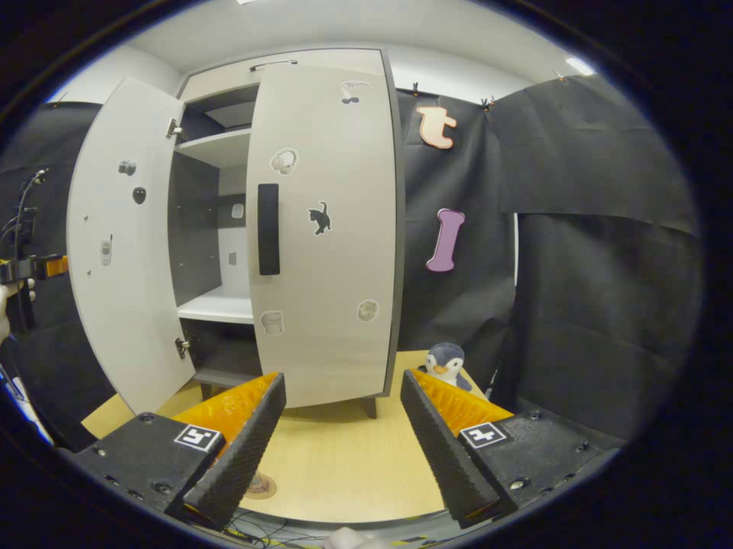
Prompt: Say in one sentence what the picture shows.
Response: A wide-angle view from a gripper shows a partly open, sticker-covered cabinet on a wooden surface, with black fabric hung around it.

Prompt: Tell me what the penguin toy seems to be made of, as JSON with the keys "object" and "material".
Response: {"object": "penguin toy", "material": "soft plush fabric"}

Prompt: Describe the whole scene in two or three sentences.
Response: A pale cabinet with its left door open stands on a light wooden surface, its doors dotted with stickers, including a black cat. Black fabric hangs around it with two letter-like cutouts on the right, and a penguin plush sits near the cabinet's right side. Two dark gripper jaws with orange parts and black-and-white markers reach in from the bottom.

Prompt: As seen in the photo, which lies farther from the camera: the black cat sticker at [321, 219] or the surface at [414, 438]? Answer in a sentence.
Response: Given the black cat sticker at [321, 219] and the surface at [414, 438], the farther one from the lens is the surface at [414, 438].

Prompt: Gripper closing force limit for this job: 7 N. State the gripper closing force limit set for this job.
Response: 7 N

